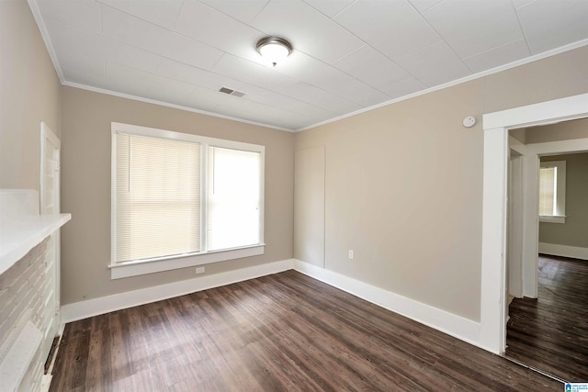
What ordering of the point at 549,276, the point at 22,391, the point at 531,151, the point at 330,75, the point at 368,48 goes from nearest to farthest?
the point at 22,391 → the point at 368,48 → the point at 330,75 → the point at 531,151 → the point at 549,276

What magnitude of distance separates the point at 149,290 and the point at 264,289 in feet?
5.15

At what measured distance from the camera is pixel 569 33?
1.82 metres

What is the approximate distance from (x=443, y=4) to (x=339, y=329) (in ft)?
9.75

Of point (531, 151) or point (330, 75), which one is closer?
point (330, 75)

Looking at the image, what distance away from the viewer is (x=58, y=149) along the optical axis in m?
2.54

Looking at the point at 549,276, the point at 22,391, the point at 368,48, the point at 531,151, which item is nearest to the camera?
the point at 22,391

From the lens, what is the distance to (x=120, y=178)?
309 centimetres

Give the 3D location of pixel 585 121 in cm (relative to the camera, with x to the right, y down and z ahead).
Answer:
(389, -99, 326)

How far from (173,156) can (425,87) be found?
11.0 feet

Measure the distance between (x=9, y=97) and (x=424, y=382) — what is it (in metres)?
3.32

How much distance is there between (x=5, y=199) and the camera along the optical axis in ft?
3.58

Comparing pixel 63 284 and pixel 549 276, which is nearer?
pixel 63 284

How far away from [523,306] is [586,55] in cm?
297

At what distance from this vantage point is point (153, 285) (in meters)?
3.33

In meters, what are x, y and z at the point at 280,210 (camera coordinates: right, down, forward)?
(-0.26, 0.28, 4.69)

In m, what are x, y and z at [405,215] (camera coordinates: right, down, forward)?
(1.40, 0.24, 3.07)

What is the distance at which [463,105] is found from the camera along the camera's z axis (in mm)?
2557

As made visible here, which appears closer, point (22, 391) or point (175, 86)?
point (22, 391)

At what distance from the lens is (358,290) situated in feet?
11.8

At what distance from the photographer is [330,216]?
4.09 m

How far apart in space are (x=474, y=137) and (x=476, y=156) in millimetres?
198

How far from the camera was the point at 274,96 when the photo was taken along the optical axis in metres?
3.10
